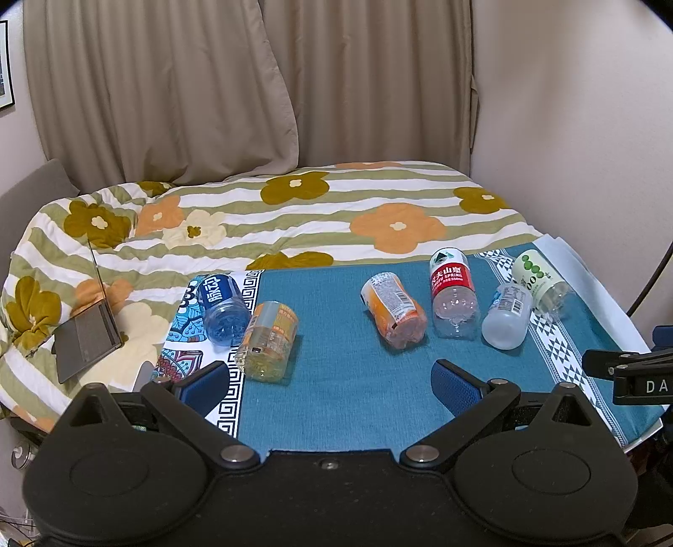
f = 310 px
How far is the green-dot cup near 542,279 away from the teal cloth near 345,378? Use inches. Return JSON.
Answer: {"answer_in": 12.2}
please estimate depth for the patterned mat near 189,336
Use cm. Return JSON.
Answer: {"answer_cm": 41.0}
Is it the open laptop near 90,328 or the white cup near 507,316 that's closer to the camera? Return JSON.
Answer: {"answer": "white cup"}
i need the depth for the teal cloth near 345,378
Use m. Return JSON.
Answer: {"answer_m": 0.352}
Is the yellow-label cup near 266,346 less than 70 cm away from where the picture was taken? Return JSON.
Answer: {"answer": true}
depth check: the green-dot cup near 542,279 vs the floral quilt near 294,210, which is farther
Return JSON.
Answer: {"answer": "floral quilt"}
